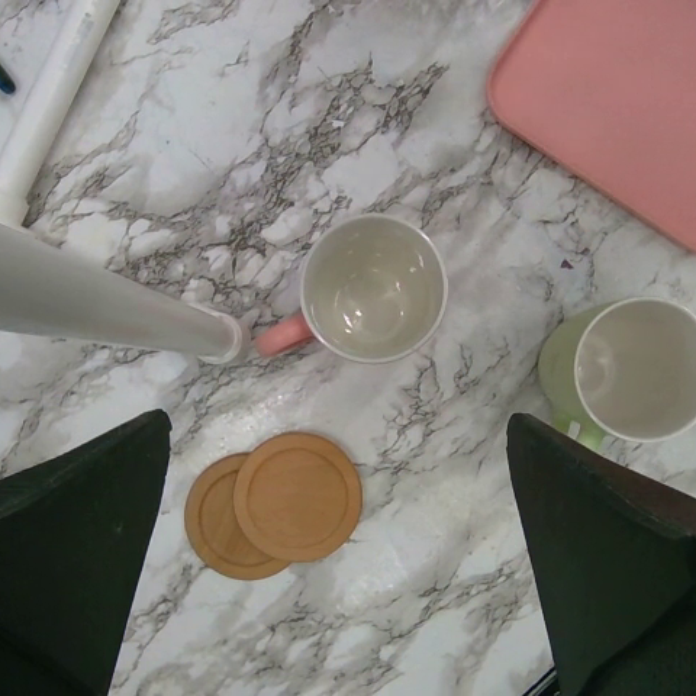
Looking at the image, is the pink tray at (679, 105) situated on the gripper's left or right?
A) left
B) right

B

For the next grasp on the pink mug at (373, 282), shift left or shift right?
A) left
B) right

B

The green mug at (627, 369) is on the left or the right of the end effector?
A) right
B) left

A

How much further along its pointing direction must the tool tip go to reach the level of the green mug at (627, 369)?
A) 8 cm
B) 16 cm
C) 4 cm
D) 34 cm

B

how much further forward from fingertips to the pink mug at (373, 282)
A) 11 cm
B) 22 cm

B

